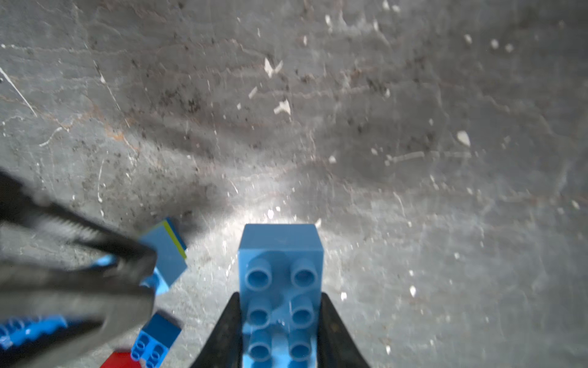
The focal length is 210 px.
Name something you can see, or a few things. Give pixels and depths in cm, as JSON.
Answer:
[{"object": "long light blue brick", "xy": [279, 254], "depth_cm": 7.7}]

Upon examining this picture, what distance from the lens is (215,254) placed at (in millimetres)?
177

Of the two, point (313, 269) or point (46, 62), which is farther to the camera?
point (46, 62)

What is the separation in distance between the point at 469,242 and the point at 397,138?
85 mm

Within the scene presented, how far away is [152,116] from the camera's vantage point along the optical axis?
15.4cm

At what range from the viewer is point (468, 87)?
4.69 inches

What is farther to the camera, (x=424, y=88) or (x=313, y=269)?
(x=424, y=88)

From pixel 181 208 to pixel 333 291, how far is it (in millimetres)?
140

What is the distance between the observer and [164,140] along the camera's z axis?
0.158 metres

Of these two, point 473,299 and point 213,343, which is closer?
point 213,343

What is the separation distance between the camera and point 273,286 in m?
0.080

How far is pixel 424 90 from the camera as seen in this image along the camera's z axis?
4.83 inches

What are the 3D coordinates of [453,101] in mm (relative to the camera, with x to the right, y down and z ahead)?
(101, -46, 122)

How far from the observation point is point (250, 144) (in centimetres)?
14.8

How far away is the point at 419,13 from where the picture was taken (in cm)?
11.4

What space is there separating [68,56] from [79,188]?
0.327 feet

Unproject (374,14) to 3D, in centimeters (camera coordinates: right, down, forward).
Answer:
(5.2, -9.1, 11.7)
